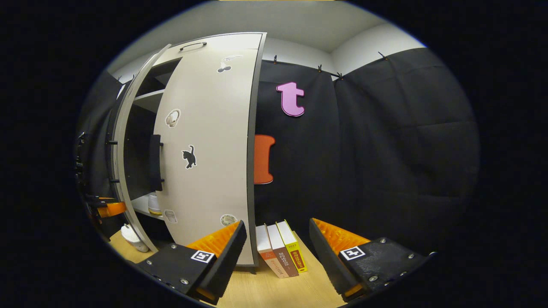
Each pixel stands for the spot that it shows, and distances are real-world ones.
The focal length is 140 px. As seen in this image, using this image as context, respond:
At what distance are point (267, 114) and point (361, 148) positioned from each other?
2.254 feet

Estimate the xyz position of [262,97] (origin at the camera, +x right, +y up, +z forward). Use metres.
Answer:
(-0.086, 0.453, 0.833)

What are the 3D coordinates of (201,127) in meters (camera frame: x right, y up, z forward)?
(-0.177, 0.083, 0.290)

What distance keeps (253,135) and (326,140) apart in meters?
0.741

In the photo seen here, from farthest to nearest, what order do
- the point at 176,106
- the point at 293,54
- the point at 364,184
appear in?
the point at 293,54 > the point at 364,184 > the point at 176,106

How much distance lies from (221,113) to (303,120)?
27.31 inches

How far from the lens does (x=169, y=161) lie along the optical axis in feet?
0.883

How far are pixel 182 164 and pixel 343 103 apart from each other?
1.162m

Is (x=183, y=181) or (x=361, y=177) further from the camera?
(x=361, y=177)

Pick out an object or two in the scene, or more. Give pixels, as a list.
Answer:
- white shoe (154, 204)
- wooden table (274, 290)

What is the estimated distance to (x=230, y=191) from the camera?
1.015 ft

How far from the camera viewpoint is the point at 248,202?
1.046 ft

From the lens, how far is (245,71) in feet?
1.013

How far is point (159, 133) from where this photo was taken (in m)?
0.257

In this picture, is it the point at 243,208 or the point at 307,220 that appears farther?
the point at 307,220

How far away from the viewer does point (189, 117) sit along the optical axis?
28.0cm

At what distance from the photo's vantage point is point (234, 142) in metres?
0.310

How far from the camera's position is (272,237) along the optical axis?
38.7cm
